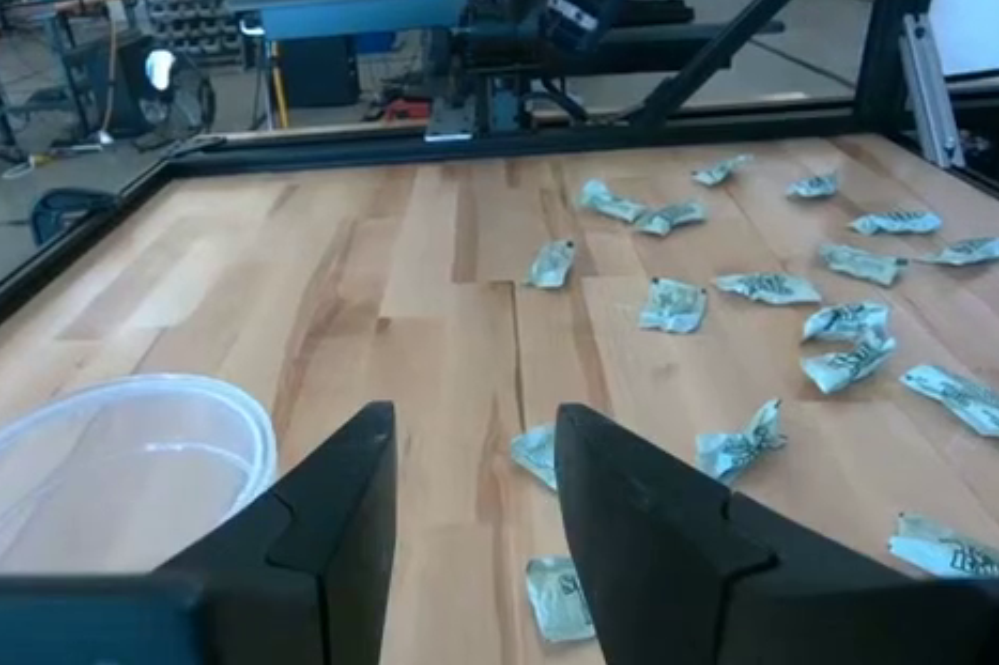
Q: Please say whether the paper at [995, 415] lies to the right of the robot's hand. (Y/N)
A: Y
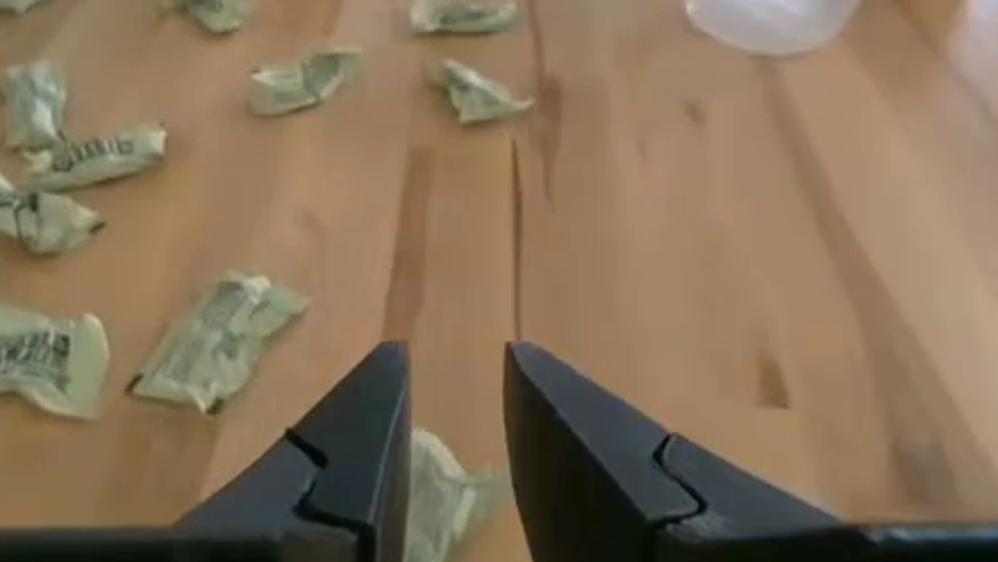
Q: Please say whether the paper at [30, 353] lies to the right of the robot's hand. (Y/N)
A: N
